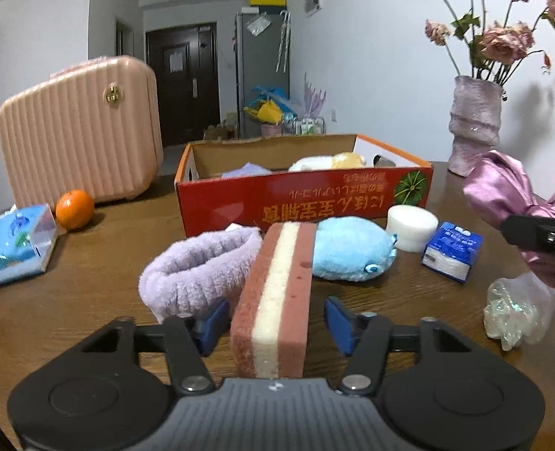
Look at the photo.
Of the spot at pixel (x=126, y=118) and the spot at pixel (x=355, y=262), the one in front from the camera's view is the spot at pixel (x=355, y=262).
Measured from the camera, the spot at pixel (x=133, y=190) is 40 cm away.
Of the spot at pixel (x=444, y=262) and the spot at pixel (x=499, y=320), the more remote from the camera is the spot at pixel (x=444, y=262).
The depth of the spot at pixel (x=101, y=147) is 35 cm.
